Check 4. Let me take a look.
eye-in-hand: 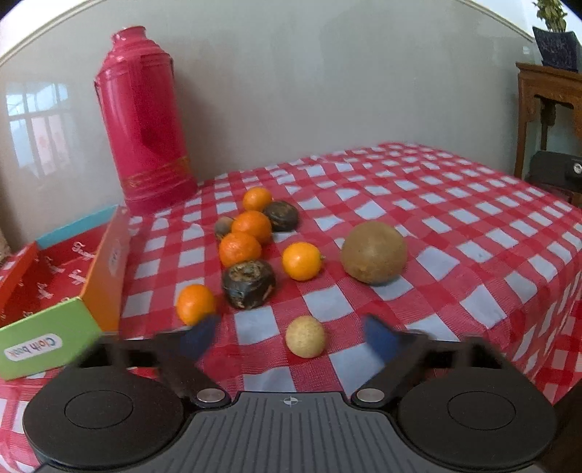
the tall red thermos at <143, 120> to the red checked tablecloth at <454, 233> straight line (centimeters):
46.3
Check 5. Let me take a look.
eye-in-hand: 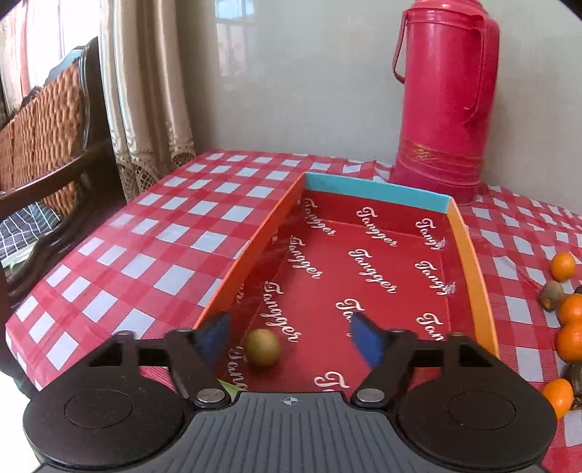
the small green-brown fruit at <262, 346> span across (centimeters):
2.4
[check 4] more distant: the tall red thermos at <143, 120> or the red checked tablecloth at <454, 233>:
tall red thermos
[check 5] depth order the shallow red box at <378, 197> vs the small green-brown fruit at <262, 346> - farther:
shallow red box
